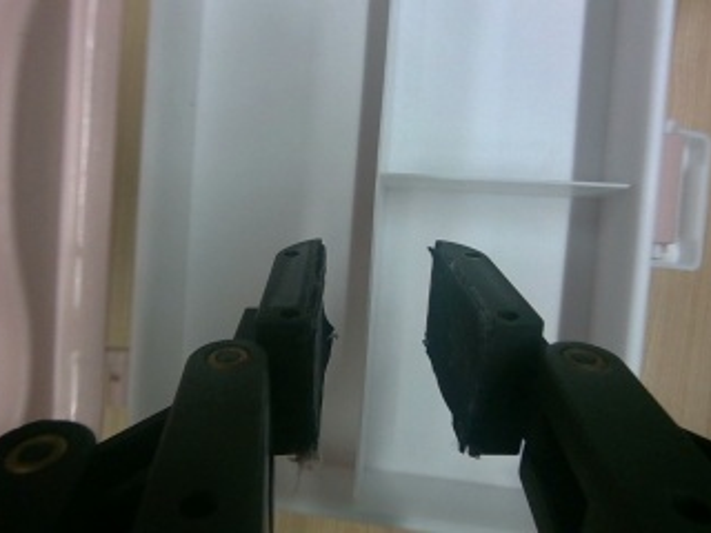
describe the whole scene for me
Two black gripper fingers reach in from the bottom over an open white container with compartments, which look empty. A pink, glossy object runs along the left edge, and a light wood-coloured surface shows around the container. The image is a bit soft and dim in places.
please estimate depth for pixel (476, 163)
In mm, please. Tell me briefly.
Approximately 168 mm.
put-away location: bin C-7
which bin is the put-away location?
Bin C-7
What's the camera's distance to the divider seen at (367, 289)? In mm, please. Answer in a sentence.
Its depth is about 174 mm.
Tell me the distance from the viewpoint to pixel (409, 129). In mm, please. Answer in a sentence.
I'd say 171 mm.
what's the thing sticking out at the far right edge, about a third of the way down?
It's a white loop-shaped latch or handle on the side of the container, with a pinkish patch inside it.
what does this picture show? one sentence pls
A black two-finger gripper is held open above an empty-looking white compartment box, with something pink at the left.
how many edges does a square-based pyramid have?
A square-based pyramid has eight edges.
